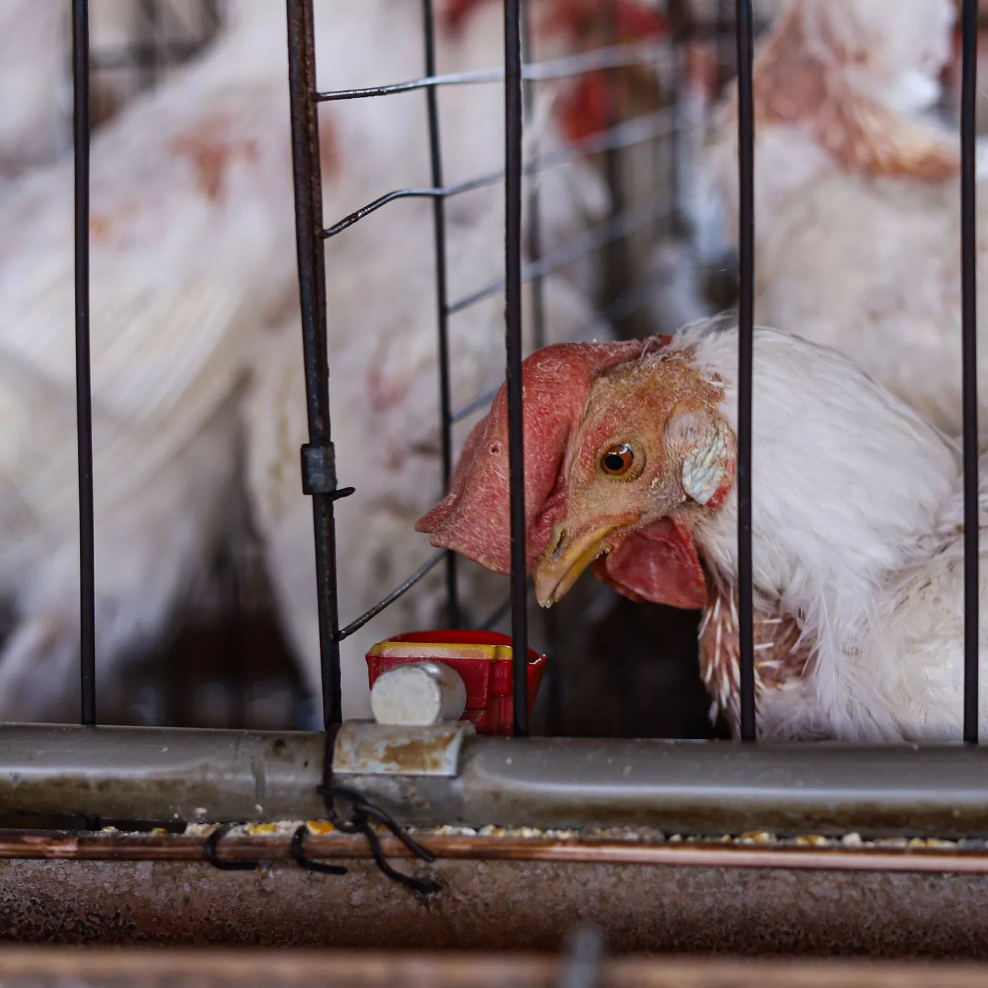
Say the depth of the black wire tie at <373, 837>. In cm, please.

40.2

Of the point at <139, 365> and the red plastic feeder, which one is farther from the camera?

point at <139, 365>

Give me the depth of the white plastic cylinder. In cm, please.

41.5

Please report the distance between the lens and the point at <196, 840>. In cm, please.

41.0

How far is it from the point at <958, 773> over to the black wire tie at <373, 837>, in cm?

14.1

What's the depth to the point at <958, 773>, in cm?

39.7

Estimate the distance from the camera to the point at <51, 797>. In cm, please.

41.3

